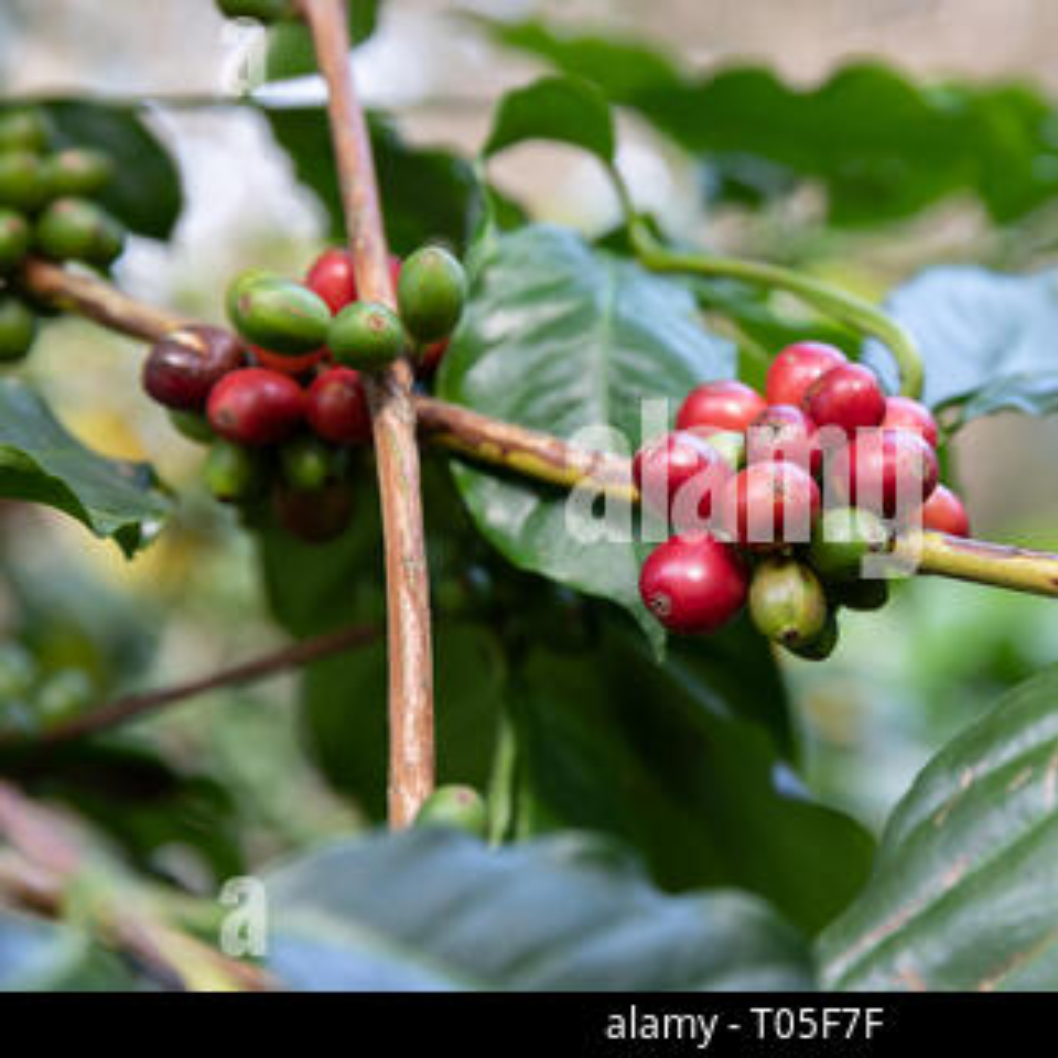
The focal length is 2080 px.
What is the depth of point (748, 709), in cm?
36.9
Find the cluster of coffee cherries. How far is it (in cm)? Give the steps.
Pixel: (788, 497)
Edges: (643, 600), (917, 401)
Apparent span = sqrt((917 - 643)^2 + (600 - 401)^2) = 339 px
Real span: about 4.4 cm
Distance = focal length * real span / apparent span = 2080 * 4.4 / 339 = 27.0 cm
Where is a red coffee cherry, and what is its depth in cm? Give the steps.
Pixel: (884, 474)
Edges: (828, 477), (937, 467)
Apparent span = sqrt((937 - 828)^2 + (477 - 467)^2) = 109 px
Real span: about 1.4 cm
Distance = focal length * real span / apparent span = 2080 * 1.4 / 109 = 26.7 cm
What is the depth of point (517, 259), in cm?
33.0
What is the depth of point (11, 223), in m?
0.35
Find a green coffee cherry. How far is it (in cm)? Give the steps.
Pixel: (279, 315)
Edges: (233, 295), (325, 335)
Apparent span = sqrt((325 - 233)^2 + (335 - 295)^2) = 100 px
Real span: about 1.4 cm
Distance = focal length * real span / apparent span = 2080 * 1.4 / 100 = 29.1 cm
